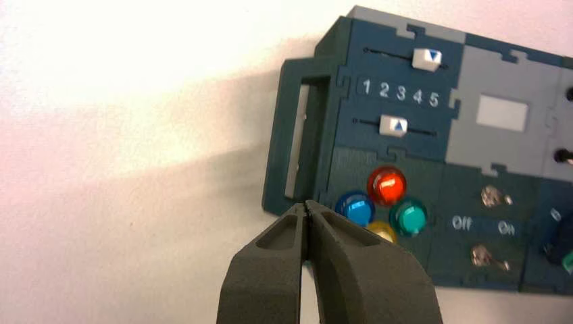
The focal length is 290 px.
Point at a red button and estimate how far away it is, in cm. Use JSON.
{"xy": [386, 180], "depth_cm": 22.9}
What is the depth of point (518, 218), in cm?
26.0
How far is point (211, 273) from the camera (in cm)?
30.2
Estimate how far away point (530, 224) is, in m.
0.262
